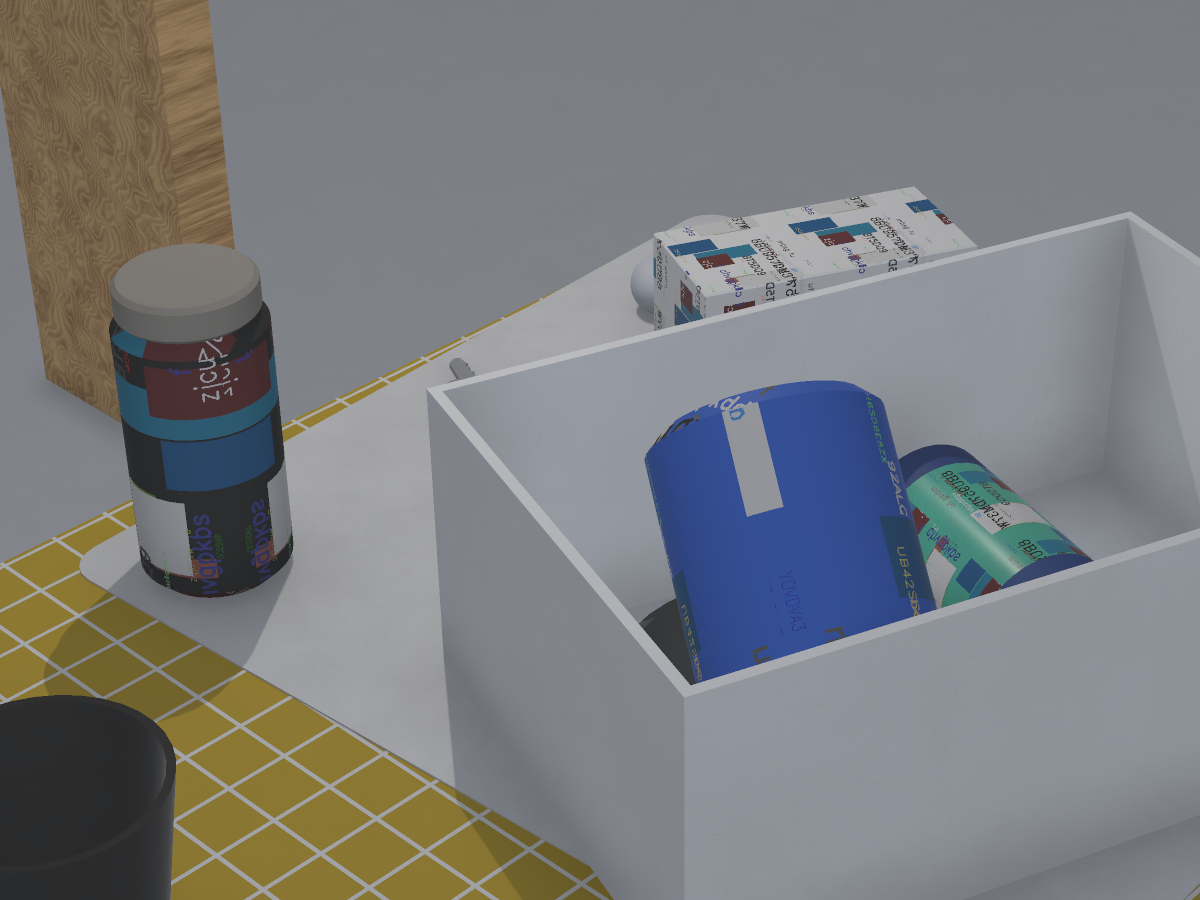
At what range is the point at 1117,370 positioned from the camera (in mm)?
1030

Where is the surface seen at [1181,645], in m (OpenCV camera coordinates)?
(0.190, 0.064, 0.828)

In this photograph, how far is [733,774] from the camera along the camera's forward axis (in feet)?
2.511

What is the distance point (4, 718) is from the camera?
794 mm

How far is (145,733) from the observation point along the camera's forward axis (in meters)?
0.786

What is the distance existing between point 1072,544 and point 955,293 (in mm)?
116

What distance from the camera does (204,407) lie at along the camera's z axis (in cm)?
94.5

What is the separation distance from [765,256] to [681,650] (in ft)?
0.732

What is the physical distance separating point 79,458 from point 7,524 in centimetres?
13.6

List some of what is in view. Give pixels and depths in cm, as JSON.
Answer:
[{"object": "jar", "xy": [785, 523], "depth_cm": 82.5}]

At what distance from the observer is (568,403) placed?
0.920 meters

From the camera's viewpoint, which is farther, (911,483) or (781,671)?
(911,483)

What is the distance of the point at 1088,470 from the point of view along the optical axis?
105.5 cm

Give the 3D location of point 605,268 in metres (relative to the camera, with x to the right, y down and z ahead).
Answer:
(0.003, -0.088, 1.226)

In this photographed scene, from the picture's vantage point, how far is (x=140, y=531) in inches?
39.03

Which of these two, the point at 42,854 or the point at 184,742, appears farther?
the point at 184,742

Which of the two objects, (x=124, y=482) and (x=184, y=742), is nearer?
(x=184, y=742)

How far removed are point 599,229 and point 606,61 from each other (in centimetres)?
52.0
